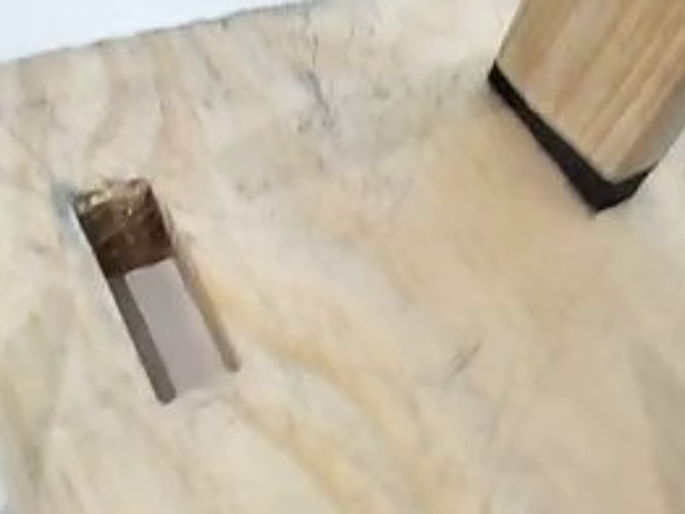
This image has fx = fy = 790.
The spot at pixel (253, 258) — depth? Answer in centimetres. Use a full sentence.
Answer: In camera coordinates, the spot at pixel (253, 258) has a depth of 13.3 cm.
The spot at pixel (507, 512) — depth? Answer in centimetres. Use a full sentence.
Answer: In camera coordinates, the spot at pixel (507, 512) has a depth of 12.2 cm.
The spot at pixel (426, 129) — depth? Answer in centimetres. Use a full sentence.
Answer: In camera coordinates, the spot at pixel (426, 129) has a depth of 15.6 cm.
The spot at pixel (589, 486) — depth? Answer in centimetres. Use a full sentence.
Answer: In camera coordinates, the spot at pixel (589, 486) has a depth of 12.6 cm.
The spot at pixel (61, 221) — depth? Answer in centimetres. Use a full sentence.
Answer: In camera coordinates, the spot at pixel (61, 221) has a depth of 12.4 cm.
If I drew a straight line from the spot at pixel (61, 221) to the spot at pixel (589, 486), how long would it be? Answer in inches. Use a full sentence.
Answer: The actual distance between the spot at pixel (61, 221) and the spot at pixel (589, 486) is close to 3.6 in.
